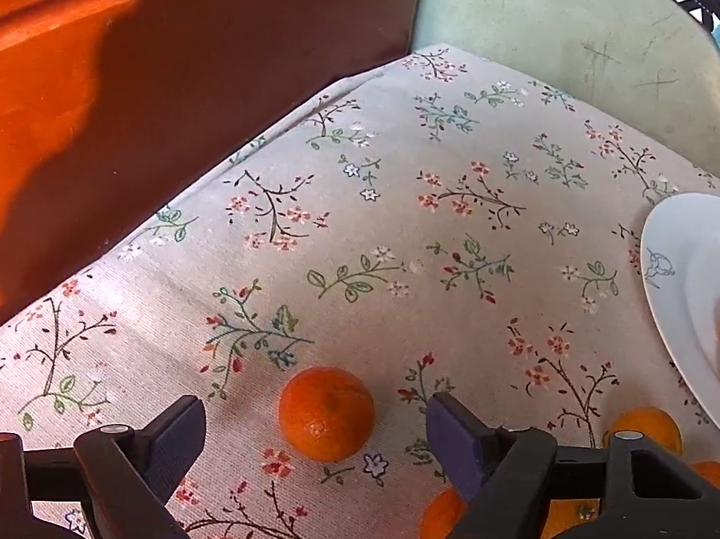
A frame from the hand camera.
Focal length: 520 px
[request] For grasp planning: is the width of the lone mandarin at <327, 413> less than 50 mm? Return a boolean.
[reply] true
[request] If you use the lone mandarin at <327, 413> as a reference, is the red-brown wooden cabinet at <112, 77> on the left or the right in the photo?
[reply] left
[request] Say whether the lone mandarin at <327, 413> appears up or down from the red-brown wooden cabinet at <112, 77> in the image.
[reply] down
